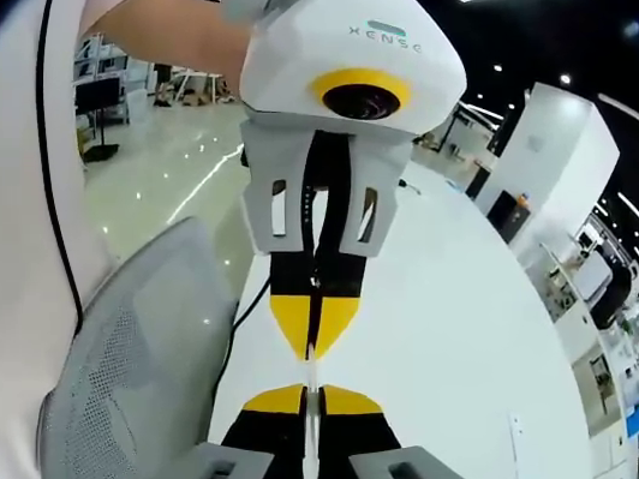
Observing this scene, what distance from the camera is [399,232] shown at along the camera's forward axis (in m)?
0.741

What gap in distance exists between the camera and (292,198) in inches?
4.57

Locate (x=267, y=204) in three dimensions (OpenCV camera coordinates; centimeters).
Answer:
(-2.4, -1.7, 11.7)

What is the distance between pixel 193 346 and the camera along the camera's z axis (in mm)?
288

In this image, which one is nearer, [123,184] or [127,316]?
[127,316]

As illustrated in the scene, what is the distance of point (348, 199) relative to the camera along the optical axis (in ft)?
0.406

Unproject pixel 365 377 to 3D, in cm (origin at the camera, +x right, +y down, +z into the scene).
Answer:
(7.3, 21.0, 34.4)

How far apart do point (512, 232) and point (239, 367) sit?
2841mm

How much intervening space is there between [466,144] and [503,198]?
131.32 inches

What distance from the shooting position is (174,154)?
2.746 metres

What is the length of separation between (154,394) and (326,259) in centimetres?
25.5

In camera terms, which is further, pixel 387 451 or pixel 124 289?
pixel 124 289

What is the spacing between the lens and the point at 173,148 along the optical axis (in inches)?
113.32

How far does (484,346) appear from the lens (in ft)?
1.553

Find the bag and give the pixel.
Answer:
(310,370)

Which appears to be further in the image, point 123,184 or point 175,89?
point 175,89

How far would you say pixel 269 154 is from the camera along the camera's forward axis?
0.107 meters

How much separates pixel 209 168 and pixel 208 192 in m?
0.550
